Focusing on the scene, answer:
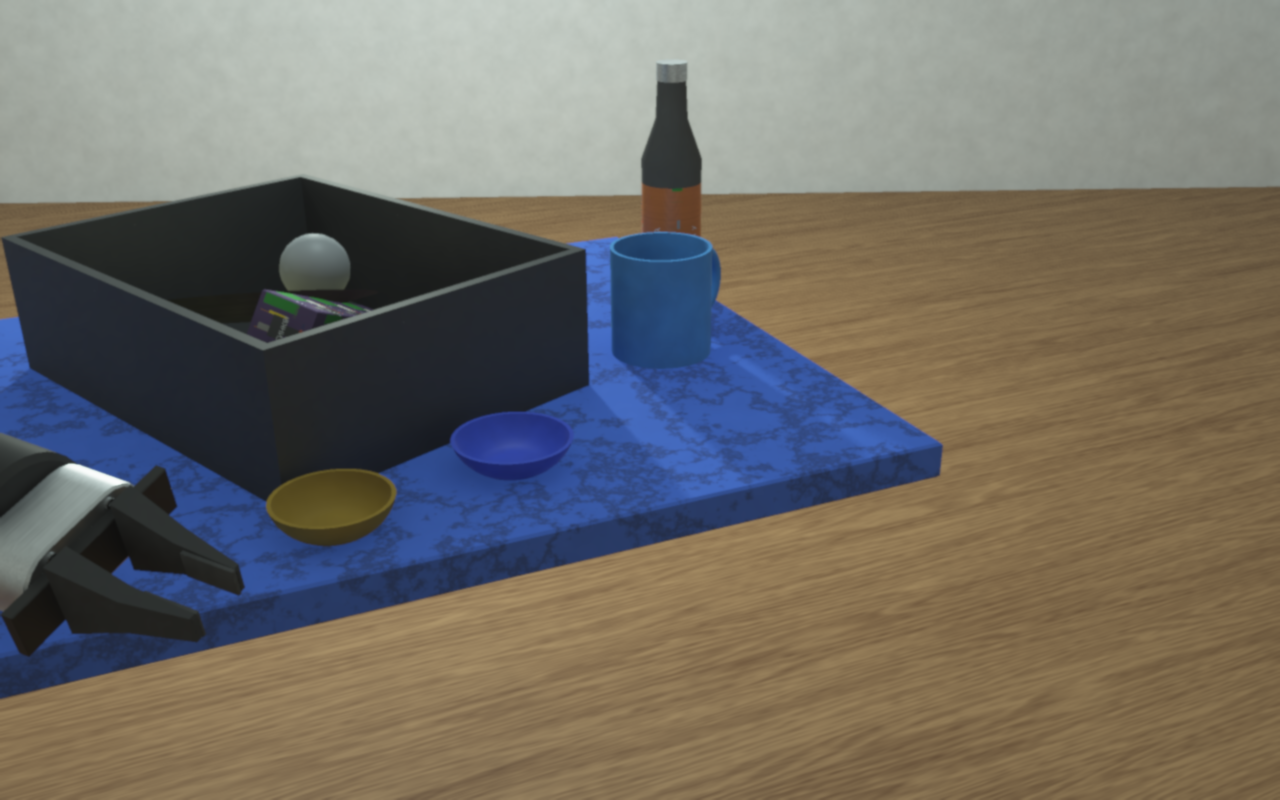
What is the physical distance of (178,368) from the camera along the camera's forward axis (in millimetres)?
907

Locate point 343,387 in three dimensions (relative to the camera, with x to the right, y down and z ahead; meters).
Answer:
(-0.206, -0.009, 0.871)

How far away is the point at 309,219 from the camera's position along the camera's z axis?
1.266m

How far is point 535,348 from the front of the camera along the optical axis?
1004mm

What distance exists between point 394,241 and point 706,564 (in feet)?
3.152

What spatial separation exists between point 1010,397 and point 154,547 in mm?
2264

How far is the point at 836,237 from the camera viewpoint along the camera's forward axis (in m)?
3.650

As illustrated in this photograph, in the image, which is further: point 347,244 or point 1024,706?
point 1024,706

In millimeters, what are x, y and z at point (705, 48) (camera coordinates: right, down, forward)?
(206, -1105, 3938)

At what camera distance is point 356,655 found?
69.36 inches

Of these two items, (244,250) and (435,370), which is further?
(244,250)

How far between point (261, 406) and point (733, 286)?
2475 mm

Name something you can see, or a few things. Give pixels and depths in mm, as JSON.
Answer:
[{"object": "bowl", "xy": [332, 506], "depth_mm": 858}]

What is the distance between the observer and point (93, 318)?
3.223ft

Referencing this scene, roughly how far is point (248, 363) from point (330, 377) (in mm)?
56

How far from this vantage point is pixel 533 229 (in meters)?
3.750

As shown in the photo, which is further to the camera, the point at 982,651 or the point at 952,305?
the point at 952,305

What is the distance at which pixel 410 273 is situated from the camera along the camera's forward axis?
3.860 ft
